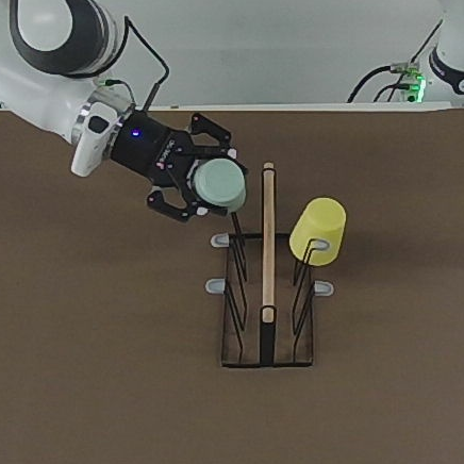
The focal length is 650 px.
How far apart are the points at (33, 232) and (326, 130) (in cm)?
55.0
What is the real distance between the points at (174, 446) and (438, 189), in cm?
62.0
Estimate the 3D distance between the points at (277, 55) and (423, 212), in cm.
98.1
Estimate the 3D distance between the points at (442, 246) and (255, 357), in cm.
36.7
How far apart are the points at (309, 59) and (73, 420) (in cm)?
136.7
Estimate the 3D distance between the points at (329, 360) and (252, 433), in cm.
15.4
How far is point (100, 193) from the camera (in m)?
1.12
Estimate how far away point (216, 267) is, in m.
1.04
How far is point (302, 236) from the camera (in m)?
0.94
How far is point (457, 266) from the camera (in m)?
1.05
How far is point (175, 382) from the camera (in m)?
0.93
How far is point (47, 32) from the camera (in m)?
0.72
